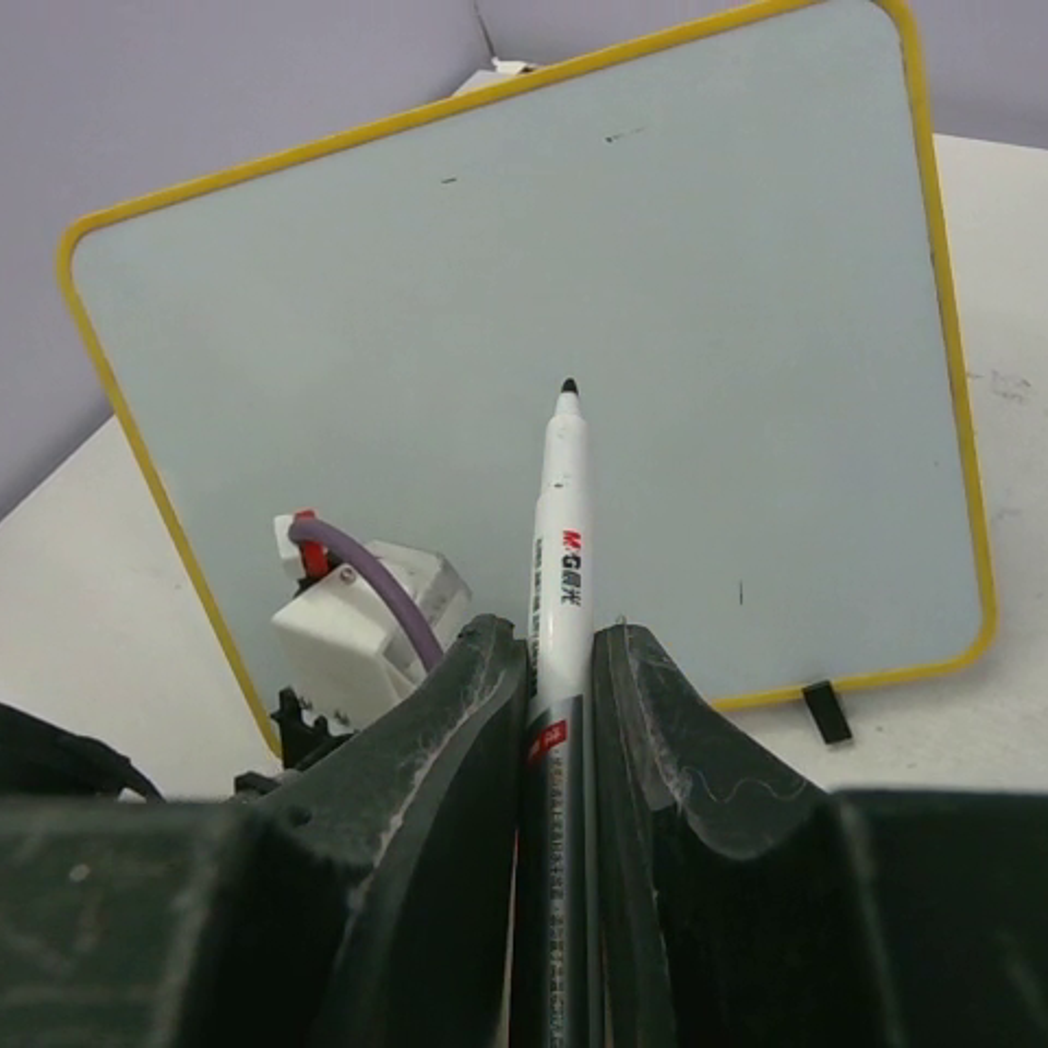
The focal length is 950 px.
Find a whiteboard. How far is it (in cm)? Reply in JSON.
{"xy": [640, 223], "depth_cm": 35.9}
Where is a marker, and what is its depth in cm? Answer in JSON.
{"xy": [568, 850], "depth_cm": 11.2}
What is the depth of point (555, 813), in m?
0.12
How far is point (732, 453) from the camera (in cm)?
39.1
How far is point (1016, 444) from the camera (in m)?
0.50
